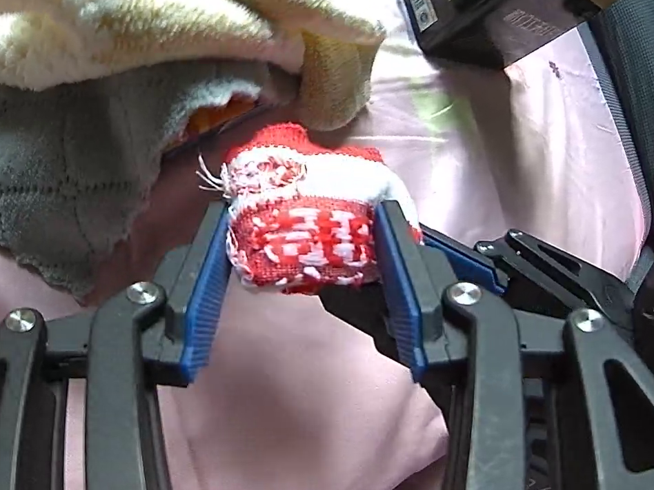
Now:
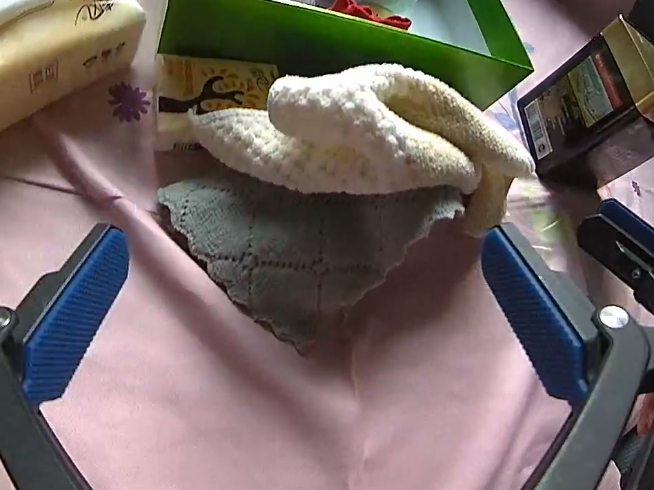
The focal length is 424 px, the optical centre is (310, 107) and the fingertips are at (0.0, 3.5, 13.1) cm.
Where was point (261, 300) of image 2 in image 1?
[17, 237]
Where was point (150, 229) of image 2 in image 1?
out of view
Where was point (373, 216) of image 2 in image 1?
[119, 112]
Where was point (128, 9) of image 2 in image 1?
out of view
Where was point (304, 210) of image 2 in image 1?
[45, 114]
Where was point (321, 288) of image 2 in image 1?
[79, 217]
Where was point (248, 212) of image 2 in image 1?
out of view
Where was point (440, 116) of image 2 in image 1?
out of view
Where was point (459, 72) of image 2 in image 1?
out of view
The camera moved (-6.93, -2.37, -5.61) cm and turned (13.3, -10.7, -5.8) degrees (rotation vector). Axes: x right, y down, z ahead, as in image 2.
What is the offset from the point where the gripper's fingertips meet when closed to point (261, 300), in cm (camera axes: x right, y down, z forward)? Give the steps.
Same point in image 1: (17, 237)
Lens distortion: too large to triangulate
Estimated depth ≈ 18.9 cm
Right of the camera ≈ -2.4 cm
Down from the camera ≈ 9.4 cm
From the fingertips = (right, down, depth) − fingertips = (-2.4, 9.4, 18.9) − (0.0, 3.5, 13.1) = (-2.4, 5.9, 5.8) cm
Between the fingers? no
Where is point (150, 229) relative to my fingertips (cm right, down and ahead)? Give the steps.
Same point in image 1: out of view, so can't triangulate
Estimated depth ≈ 18.5 cm
Right of the camera ≈ -7.6 cm
Down from the camera ≈ 5.8 cm
From the fingertips = (right, down, depth) − fingertips = (-7.6, 5.8, 18.5) − (0.0, 3.5, 13.1) = (-7.6, 2.3, 5.4) cm
Between the fingers? no
